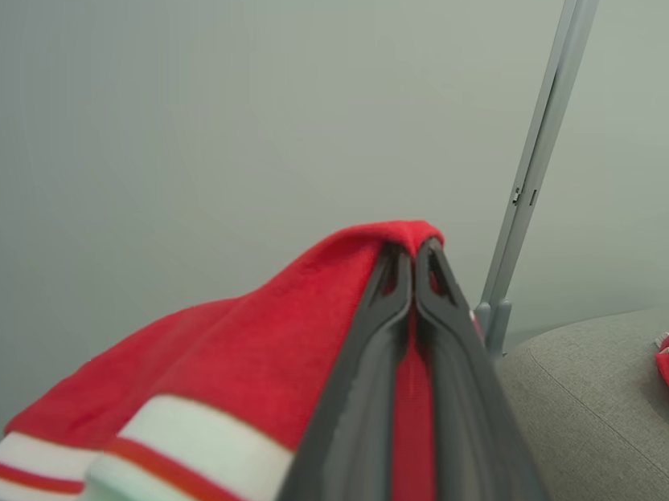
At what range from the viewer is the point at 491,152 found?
0.66 m

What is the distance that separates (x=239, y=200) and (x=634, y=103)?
2.711 feet

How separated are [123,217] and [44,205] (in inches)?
3.01

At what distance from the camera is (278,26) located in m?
0.47

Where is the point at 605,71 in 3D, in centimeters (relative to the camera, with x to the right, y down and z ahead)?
(52.7, -35.2, 66.9)

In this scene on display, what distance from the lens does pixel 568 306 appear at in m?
0.94

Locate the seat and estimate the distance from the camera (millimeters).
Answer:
(593, 400), 433 millimeters

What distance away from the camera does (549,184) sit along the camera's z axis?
0.74 m

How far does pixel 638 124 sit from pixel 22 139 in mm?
1060

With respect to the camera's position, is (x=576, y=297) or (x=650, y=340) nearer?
(x=650, y=340)

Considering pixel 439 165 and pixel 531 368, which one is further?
pixel 439 165

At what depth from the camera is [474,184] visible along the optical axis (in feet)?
2.23

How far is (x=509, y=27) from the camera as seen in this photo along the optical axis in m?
0.57

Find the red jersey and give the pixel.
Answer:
[248,360]

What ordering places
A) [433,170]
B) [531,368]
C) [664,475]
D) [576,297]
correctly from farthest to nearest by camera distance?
[576,297] > [433,170] > [531,368] > [664,475]

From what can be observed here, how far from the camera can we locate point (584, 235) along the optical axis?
2.785 ft

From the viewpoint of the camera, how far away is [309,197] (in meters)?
0.58

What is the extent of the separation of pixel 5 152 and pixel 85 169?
0.234 ft

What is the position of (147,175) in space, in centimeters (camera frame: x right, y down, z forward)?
(-21.9, -9.0, 49.9)
